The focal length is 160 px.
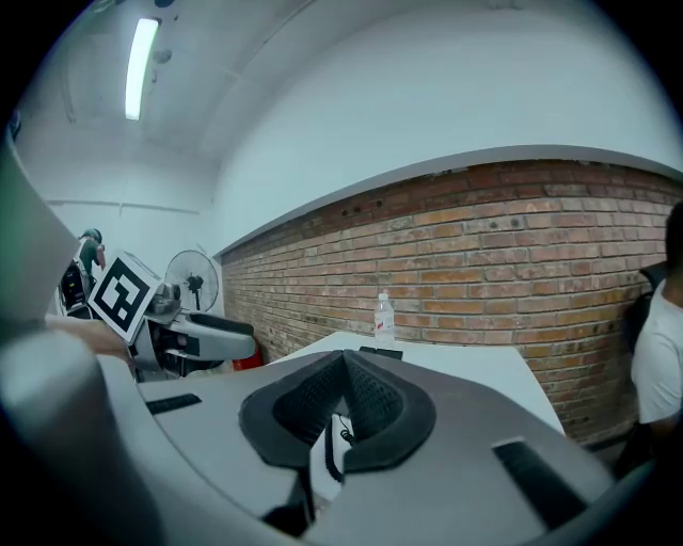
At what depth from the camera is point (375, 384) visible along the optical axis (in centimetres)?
7.2

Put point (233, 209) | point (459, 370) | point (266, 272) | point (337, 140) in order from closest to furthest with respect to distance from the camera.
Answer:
point (459, 370), point (337, 140), point (266, 272), point (233, 209)

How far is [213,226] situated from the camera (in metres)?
2.017

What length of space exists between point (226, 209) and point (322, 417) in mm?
2236

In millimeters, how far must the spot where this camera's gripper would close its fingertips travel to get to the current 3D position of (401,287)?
610

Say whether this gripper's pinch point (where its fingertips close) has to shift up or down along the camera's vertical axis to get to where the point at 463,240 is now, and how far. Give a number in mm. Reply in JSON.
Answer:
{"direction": "up", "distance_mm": 171}

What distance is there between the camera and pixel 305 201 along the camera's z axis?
2.598ft

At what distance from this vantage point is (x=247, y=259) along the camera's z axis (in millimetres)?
1542

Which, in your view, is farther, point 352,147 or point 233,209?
point 233,209

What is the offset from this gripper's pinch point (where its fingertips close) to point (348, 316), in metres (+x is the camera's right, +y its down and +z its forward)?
(0.035, 0.177, 0.710)

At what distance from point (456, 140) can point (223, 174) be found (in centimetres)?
285.7

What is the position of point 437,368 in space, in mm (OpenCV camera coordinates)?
(296, 305, 423)

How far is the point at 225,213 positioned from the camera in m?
1.638

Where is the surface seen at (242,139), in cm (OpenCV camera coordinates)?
(-128.9, -171.0, 152.6)

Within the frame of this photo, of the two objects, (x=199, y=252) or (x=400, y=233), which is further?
(x=199, y=252)

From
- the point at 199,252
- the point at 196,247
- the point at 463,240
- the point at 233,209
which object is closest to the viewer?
the point at 463,240

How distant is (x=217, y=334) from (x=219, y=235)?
7.502ft

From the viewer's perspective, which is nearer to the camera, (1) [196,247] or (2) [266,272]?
(2) [266,272]

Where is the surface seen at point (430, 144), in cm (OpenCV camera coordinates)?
(30.9, -45.0, 44.1)

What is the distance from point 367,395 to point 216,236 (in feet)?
8.641

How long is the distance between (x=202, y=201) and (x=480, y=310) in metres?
3.439

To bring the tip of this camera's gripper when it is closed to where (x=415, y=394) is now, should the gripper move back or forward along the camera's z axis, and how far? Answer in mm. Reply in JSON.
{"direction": "back", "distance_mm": 50}

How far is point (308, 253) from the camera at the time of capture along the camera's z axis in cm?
98.4

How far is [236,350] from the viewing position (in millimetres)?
150

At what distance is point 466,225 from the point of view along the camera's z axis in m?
0.507

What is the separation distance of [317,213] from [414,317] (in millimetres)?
770

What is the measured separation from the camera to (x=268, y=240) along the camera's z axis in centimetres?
127.3
